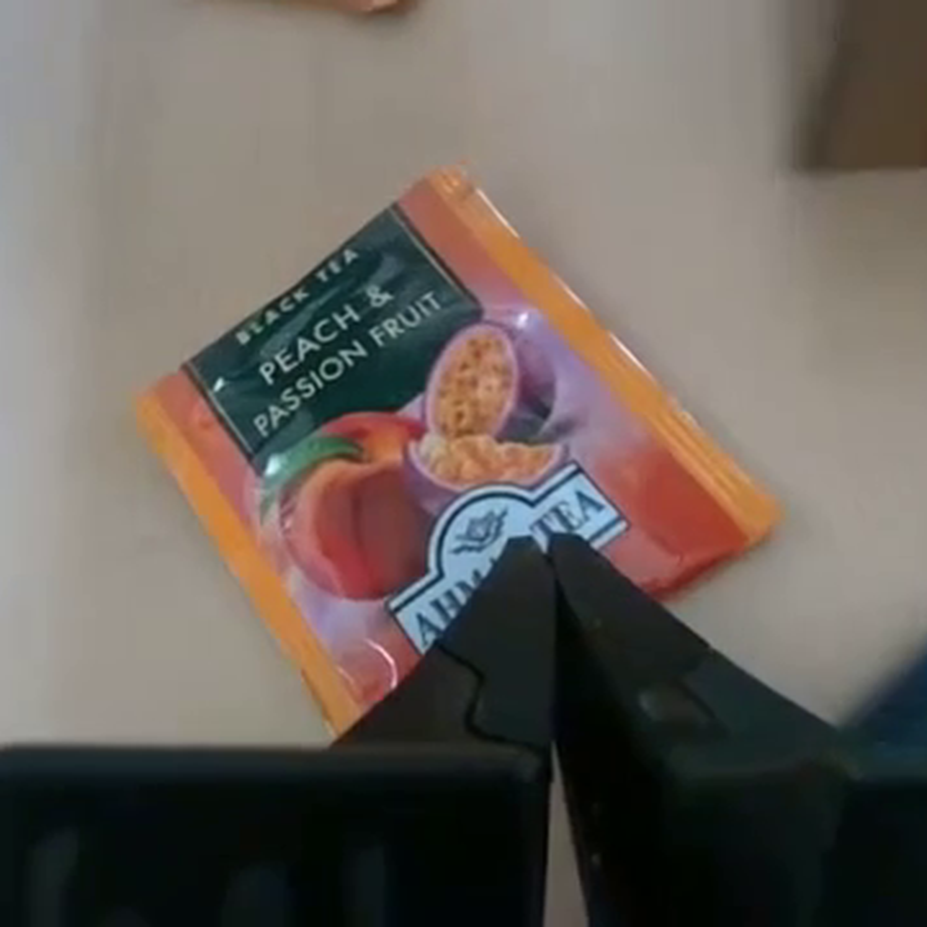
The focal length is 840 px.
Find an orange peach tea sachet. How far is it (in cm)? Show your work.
Pixel: (418, 415)
Edges: (261, 610), (616, 340)
Span in the image = √((616 - 261)² + (610 - 340)²) = 446 px
Real span ≈ 6.0 cm
Depth = focal length × real span / span in the image = 840 × 6.0 / 446 = 11.3 cm
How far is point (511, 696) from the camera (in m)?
0.068
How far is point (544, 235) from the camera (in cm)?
12.7
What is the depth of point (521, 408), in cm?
11.1
